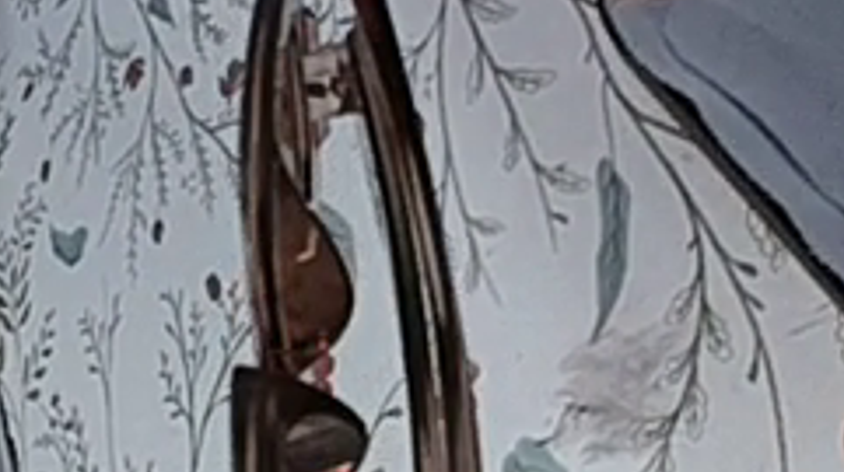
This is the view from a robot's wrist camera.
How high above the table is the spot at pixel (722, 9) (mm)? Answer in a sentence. The spot at pixel (722, 9) is 29 mm above the table.
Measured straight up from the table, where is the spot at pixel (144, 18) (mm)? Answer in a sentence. Measured up from the table, the spot at pixel (144, 18) is at 0 mm.
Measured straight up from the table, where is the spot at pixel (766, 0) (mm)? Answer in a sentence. Relative to the table, the height of the spot at pixel (766, 0) is 26 mm.
